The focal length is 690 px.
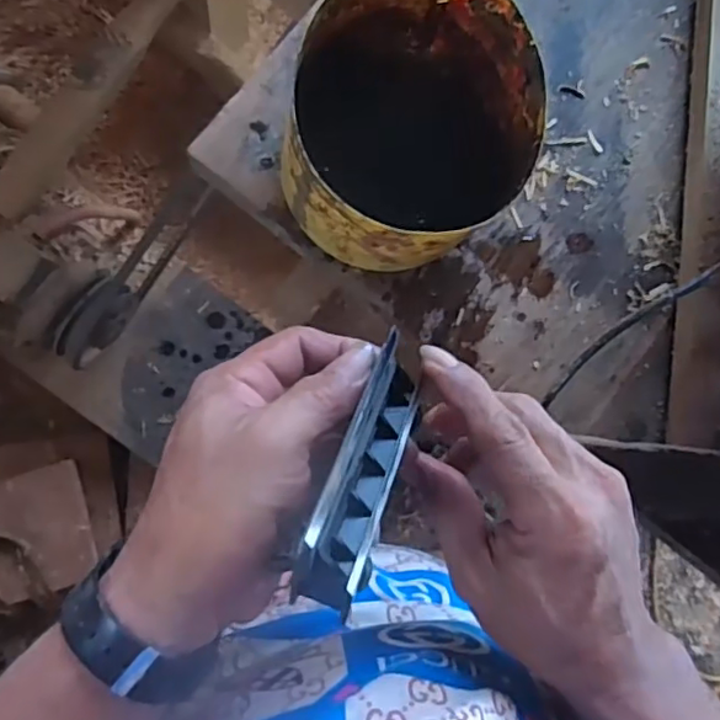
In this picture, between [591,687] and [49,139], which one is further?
[49,139]

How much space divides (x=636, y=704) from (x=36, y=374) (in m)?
1.09

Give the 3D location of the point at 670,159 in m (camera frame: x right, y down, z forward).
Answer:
(0.264, -0.171, 0.591)

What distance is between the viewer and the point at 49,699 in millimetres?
256

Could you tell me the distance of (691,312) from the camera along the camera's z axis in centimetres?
54.6

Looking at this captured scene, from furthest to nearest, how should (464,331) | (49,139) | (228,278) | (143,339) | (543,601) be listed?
(228,278) → (143,339) → (49,139) → (464,331) → (543,601)

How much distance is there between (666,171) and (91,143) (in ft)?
3.34

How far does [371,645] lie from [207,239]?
1.08m

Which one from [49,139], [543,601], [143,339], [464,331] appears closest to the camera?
[543,601]

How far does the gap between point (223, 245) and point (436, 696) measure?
112.2 cm

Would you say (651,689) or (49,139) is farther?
(49,139)

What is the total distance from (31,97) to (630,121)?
44.50 inches

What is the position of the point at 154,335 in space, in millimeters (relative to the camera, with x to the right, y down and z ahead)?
(-361, -44, 1213)

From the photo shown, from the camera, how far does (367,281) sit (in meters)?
0.55

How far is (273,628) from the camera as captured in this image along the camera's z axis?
38.6 centimetres

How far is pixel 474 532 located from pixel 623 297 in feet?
1.12

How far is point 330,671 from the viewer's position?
1.081ft

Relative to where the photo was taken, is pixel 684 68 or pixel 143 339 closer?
pixel 684 68

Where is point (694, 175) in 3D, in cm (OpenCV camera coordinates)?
(27.4, -15.1, 56.8)

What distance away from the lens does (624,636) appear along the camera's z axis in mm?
295

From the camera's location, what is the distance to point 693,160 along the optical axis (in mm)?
572

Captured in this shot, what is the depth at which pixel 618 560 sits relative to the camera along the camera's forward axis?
0.947 feet

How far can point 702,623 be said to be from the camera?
4.687 feet
